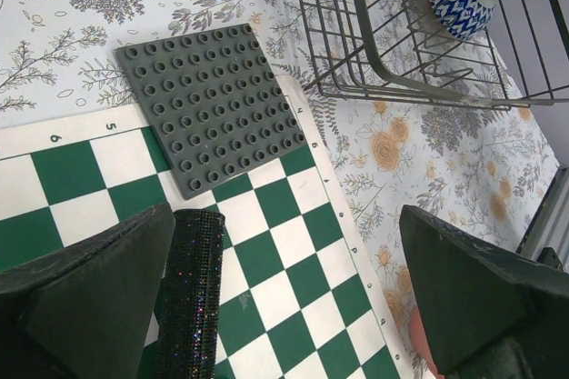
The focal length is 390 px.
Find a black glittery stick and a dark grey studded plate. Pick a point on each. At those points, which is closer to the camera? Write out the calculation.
Black glittery stick: pixel (191, 288), depth ~ 25.5 cm
Dark grey studded plate: pixel (211, 101), depth ~ 32.7 cm
Compare the depths: 25.5 < 32.7
Closer: black glittery stick
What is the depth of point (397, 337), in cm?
38.6
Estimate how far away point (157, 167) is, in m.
0.30
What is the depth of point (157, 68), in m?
0.31
